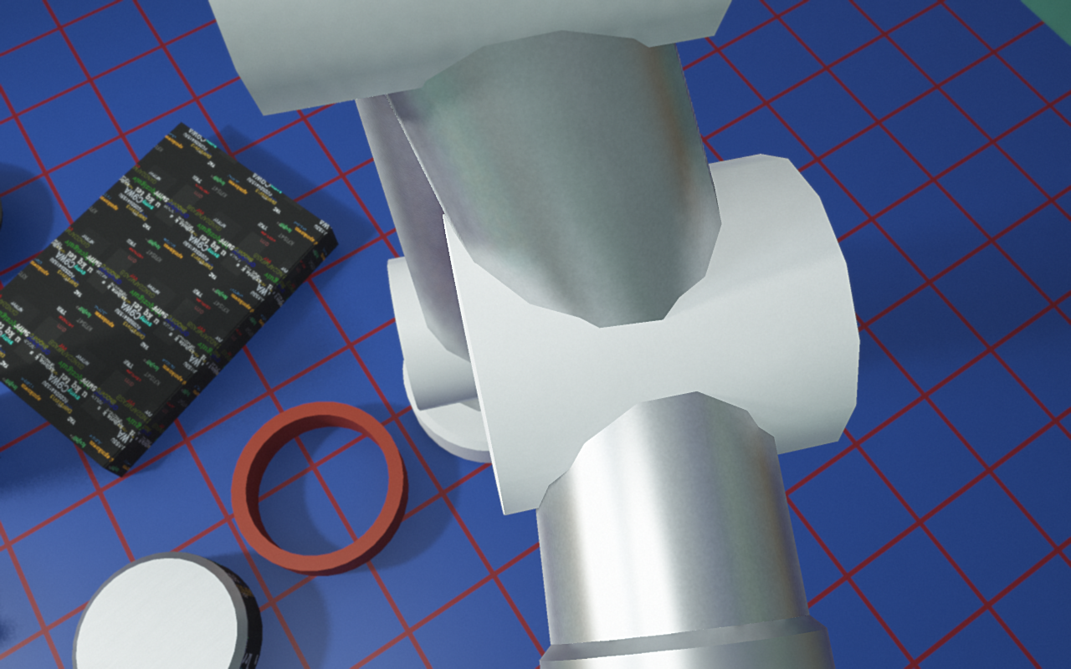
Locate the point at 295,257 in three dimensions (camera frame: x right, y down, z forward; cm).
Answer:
(-14.2, -4.5, 52.1)

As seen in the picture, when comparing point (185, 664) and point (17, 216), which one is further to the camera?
point (17, 216)

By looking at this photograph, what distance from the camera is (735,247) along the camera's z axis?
186 mm

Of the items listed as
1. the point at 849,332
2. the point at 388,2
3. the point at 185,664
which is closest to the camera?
the point at 388,2

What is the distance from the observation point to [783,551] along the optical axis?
0.603 feet

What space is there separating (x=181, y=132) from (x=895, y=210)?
1.491 ft

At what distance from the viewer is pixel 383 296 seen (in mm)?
537

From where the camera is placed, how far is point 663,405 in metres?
0.183

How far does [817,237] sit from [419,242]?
12.0 cm

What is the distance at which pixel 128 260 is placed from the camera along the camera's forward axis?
0.520 m

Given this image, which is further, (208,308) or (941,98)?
(941,98)

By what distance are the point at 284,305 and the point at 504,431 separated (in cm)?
38.4

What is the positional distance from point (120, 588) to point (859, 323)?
1.424 feet

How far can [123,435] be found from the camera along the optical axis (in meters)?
0.480

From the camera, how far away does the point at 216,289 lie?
20.19 inches

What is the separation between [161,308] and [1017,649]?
1.655 feet

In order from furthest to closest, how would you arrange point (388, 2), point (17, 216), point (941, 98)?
point (941, 98) > point (17, 216) > point (388, 2)

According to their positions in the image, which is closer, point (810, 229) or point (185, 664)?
point (810, 229)

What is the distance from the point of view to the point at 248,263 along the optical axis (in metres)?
0.519

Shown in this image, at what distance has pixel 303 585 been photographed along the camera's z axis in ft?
1.551

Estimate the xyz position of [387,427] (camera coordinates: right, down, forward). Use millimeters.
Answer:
(-85, 54, 506)

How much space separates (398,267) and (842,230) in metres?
0.301

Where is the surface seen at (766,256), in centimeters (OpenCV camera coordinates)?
(4.9, -1.6, 18.5)
